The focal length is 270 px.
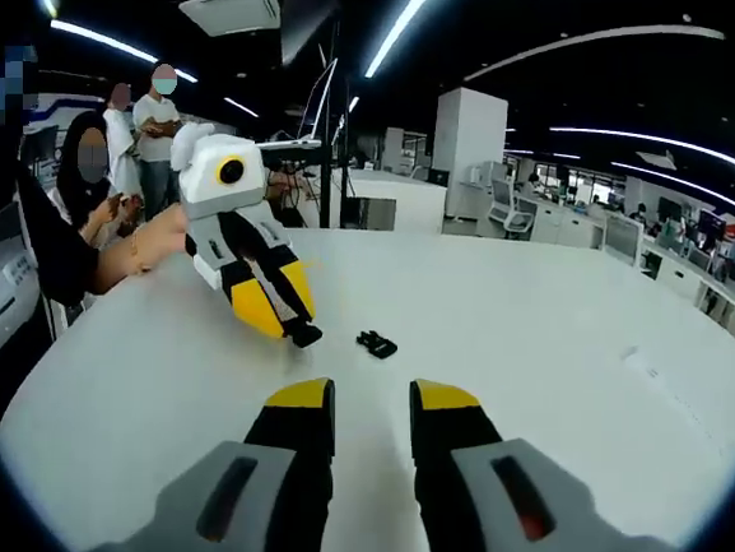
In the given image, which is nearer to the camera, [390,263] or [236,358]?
[236,358]

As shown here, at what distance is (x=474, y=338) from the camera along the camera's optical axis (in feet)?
0.755

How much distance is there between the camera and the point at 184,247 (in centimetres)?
23.5

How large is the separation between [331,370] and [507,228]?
3059 millimetres

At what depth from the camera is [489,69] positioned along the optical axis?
2.798 m

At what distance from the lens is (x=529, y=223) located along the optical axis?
2627 mm

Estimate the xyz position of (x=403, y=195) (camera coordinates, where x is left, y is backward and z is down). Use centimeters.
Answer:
(-25.7, -188.7, -58.1)

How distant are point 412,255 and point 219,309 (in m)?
0.297

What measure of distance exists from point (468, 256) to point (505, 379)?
0.989 feet

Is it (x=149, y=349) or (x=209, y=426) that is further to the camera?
(x=149, y=349)

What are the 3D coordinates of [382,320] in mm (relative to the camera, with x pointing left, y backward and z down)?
(-14, -250, 42)

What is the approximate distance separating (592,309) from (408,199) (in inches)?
67.89

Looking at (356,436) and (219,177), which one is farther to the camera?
(219,177)

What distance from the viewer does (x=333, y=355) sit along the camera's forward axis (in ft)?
0.656

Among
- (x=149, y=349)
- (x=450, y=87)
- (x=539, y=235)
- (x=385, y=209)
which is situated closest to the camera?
(x=149, y=349)

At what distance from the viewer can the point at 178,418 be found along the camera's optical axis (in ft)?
0.387

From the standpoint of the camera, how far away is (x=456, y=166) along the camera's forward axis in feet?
13.493

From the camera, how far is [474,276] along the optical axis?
1.219 feet

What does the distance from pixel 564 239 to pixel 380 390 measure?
8.744ft

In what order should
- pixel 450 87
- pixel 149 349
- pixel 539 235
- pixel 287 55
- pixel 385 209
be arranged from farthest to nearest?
pixel 450 87
pixel 539 235
pixel 385 209
pixel 287 55
pixel 149 349

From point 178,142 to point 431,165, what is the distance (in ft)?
17.970

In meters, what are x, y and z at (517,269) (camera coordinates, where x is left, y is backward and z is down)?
(-0.257, -0.413, -0.009)

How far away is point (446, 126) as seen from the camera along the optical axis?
423.7cm
